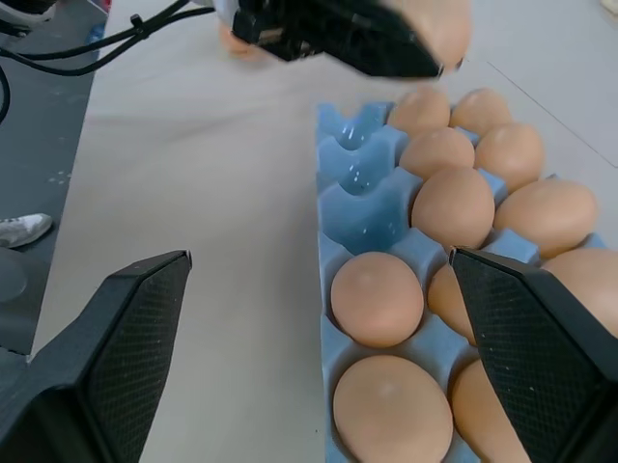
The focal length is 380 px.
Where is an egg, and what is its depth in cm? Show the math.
Pixel: (391, 410)
Edge pixels: (333, 408), (449, 408)
Size in pixels = 449 − 333 = 116 px
True size ≈ 4.1 cm
Depth = focal length × true size / size in pixels = 380 × 4.1 / 116 = 13.4 cm
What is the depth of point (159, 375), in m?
0.080
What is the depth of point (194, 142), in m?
0.297
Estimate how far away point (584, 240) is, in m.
0.185
